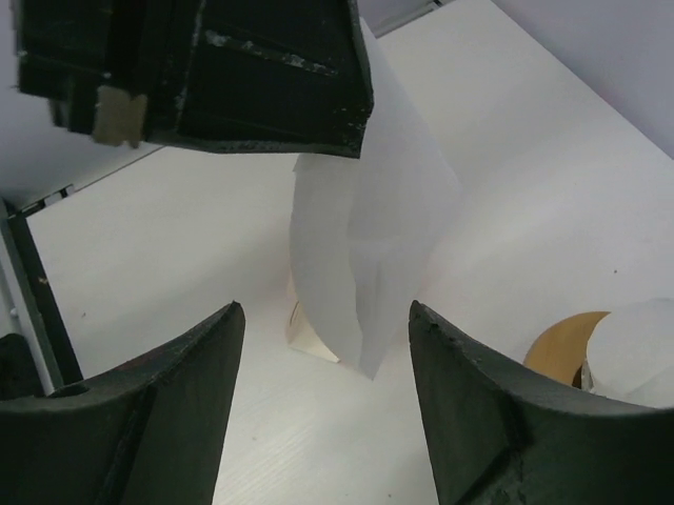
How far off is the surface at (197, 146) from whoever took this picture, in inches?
3.7 in, roughly.
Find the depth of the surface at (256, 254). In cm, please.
Its depth is about 46.9 cm.
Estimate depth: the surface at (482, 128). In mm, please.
Depth: 518 mm.
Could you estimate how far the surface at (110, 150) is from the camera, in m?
Its depth is about 0.566 m.
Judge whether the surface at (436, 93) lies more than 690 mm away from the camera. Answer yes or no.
no
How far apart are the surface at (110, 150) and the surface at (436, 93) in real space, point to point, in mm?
Straight line: 452 mm.
